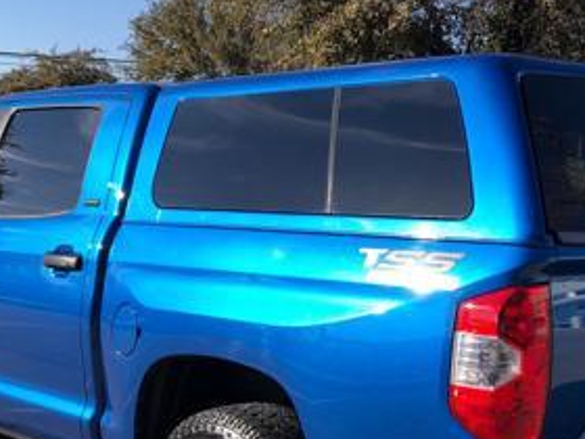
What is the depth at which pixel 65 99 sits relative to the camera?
184 inches

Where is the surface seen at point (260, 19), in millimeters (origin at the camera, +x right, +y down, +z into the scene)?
(-430, -2695, 15116)

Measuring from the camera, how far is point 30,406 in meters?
4.44

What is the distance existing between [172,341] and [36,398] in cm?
107

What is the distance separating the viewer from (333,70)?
3582 millimetres

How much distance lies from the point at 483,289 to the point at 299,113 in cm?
115

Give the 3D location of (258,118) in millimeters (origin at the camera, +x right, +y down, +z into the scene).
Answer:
(-116, -345, 3791)

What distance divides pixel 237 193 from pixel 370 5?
9.12 meters

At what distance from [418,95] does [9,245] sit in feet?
6.76

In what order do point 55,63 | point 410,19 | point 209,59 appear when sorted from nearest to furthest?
point 410,19, point 209,59, point 55,63

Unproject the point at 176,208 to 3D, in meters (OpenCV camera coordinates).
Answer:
(-0.41, -0.04, 3.87)

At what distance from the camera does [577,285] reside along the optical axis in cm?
281

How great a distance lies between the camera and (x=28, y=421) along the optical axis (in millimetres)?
4493

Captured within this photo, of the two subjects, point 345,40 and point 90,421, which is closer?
point 90,421

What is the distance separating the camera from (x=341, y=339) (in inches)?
118

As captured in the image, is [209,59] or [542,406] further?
[209,59]

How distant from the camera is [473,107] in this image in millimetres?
3033

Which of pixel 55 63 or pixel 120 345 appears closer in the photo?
pixel 120 345

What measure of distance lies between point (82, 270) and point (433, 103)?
5.16ft

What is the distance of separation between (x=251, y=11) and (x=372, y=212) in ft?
38.9

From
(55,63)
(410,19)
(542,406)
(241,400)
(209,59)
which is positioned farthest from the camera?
(55,63)

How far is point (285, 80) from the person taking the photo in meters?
3.77

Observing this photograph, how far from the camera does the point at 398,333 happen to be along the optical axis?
113 inches
